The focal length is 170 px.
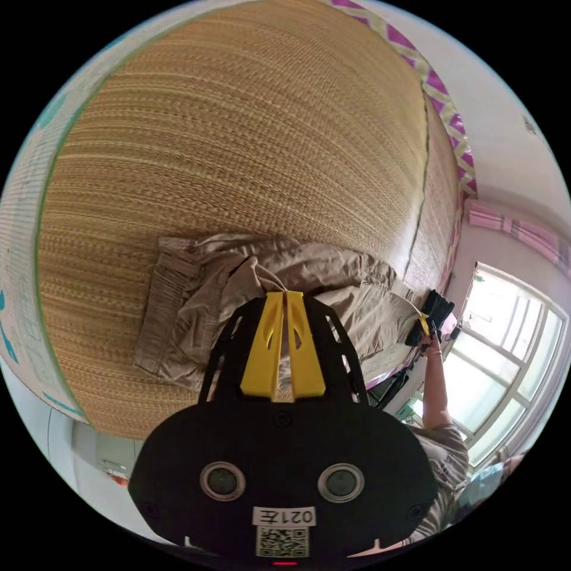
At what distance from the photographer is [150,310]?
20.4 cm

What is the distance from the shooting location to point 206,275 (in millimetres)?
228

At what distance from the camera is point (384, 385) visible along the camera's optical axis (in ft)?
5.22

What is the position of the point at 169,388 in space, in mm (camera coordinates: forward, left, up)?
(242, 228, -187)

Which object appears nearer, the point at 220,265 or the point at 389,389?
the point at 220,265

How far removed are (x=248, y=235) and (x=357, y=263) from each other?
0.902 feet

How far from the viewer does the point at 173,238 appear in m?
0.20

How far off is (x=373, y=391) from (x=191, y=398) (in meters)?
2.07

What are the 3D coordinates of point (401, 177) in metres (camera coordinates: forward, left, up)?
(0.421, -0.397, 0.393)

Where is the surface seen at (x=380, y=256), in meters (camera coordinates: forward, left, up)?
(0.476, -0.295, 0.107)

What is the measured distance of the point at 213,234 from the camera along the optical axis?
23.1cm

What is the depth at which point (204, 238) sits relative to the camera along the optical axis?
0.705 ft

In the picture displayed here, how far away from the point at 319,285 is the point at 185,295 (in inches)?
9.67

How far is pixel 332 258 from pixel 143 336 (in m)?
0.38

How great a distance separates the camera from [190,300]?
8.78 inches

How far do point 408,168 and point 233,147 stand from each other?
638mm

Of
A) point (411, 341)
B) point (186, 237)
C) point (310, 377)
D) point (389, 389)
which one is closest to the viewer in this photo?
point (310, 377)

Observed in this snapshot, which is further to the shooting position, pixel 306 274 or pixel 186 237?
pixel 306 274

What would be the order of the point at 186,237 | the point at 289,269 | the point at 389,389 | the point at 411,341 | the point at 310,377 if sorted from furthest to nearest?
1. the point at 389,389
2. the point at 411,341
3. the point at 289,269
4. the point at 186,237
5. the point at 310,377

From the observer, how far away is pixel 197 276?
0.734 ft

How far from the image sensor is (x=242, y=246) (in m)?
0.24

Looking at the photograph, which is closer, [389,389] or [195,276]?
[195,276]

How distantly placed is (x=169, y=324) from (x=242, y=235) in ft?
0.59
